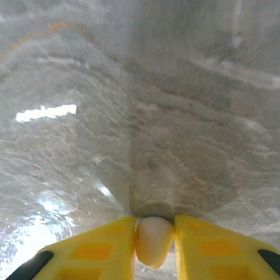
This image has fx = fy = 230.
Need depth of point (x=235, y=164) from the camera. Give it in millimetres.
71 mm
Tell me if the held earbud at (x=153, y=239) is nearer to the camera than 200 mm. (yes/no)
yes
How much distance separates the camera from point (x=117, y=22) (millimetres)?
46 mm
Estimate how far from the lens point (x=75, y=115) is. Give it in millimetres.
62 mm
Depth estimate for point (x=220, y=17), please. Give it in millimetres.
45 mm
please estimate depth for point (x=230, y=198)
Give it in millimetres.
83 mm
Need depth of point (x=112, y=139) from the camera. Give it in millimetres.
67 mm
